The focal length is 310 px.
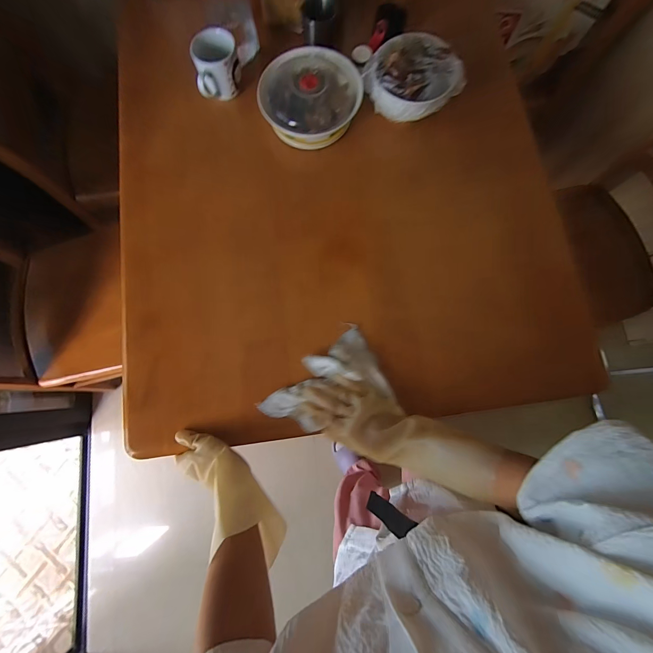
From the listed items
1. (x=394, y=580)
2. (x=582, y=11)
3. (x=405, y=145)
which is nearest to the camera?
(x=394, y=580)

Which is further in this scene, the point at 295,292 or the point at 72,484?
the point at 72,484

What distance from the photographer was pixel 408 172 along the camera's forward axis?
60.2 centimetres

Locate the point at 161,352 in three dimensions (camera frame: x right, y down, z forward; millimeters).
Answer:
(-282, 45, 527)

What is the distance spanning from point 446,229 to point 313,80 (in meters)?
0.365

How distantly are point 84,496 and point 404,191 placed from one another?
5.149 ft

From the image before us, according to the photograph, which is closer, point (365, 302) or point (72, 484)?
point (365, 302)

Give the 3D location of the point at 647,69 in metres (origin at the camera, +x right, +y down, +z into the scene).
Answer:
(0.860, -0.688, 0.827)

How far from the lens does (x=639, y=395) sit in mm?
1073

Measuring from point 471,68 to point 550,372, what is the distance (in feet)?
2.013

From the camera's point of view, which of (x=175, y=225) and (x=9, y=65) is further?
(x=9, y=65)

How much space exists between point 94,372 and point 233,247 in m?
0.749

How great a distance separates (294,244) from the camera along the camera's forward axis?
1.892ft

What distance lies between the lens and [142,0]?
67.4cm

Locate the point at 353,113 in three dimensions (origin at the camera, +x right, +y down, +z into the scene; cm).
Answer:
(5.1, -40.8, 59.2)

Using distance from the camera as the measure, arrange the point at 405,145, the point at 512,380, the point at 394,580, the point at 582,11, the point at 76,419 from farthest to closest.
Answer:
the point at 76,419 → the point at 582,11 → the point at 405,145 → the point at 512,380 → the point at 394,580

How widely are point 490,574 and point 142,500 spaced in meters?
1.427

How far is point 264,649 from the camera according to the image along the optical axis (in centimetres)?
26.6

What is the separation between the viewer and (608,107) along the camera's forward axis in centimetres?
94.5

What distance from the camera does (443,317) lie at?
54.8cm

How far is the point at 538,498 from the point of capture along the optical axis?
0.942ft

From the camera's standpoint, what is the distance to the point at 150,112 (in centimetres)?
62.3

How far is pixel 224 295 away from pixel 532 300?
539 mm
